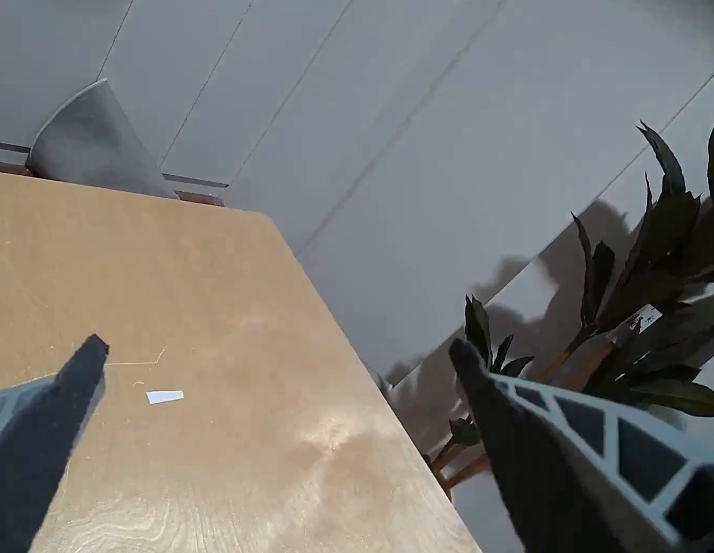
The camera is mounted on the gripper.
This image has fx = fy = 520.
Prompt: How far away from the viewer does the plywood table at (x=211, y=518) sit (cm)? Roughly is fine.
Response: 49 centimetres

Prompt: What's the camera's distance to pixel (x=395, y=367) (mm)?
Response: 2015 millimetres

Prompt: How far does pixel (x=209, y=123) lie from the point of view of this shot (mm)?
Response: 2020 millimetres

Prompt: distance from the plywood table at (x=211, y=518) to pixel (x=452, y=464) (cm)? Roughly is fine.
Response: 129 centimetres

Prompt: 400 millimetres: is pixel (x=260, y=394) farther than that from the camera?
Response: yep

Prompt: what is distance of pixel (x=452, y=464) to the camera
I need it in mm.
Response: 1647 millimetres

